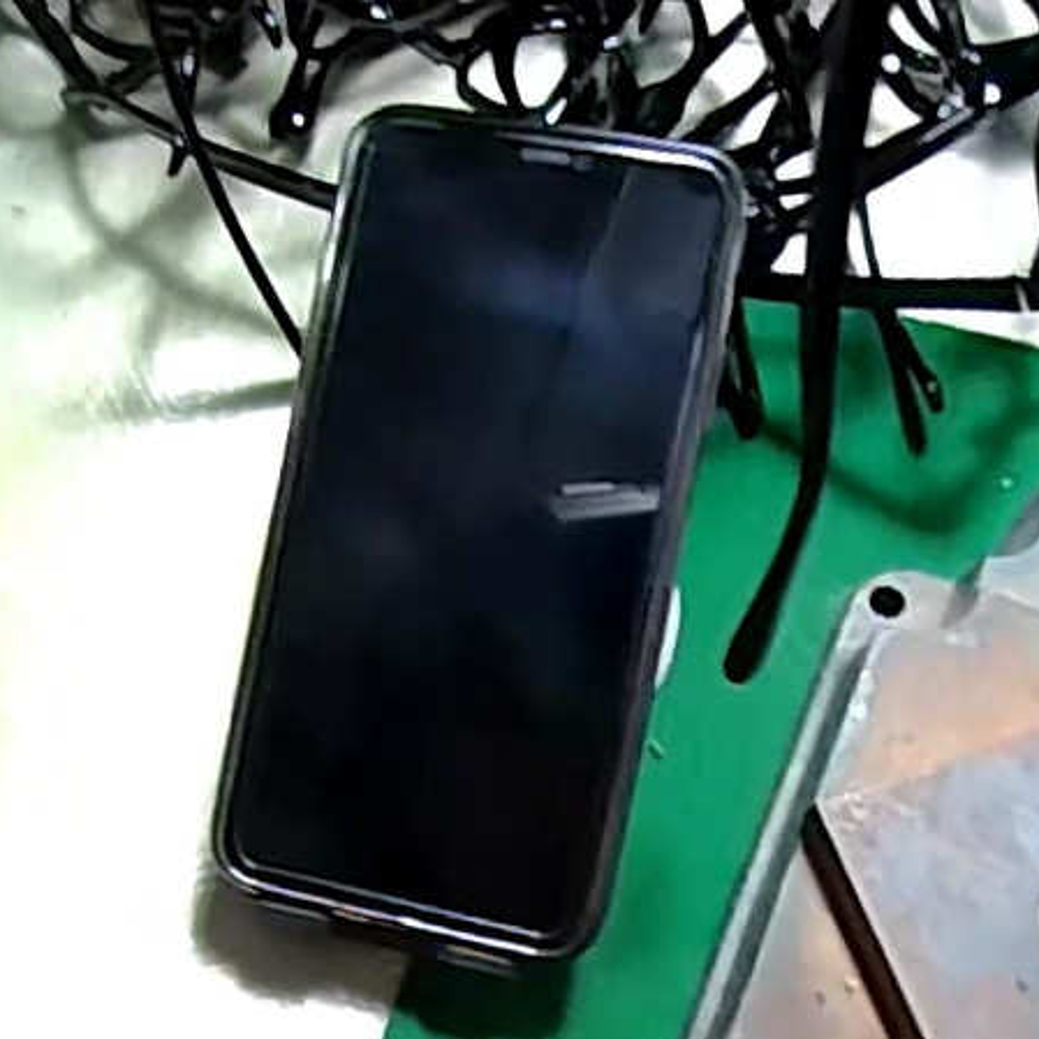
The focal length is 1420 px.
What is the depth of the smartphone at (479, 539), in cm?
27.7
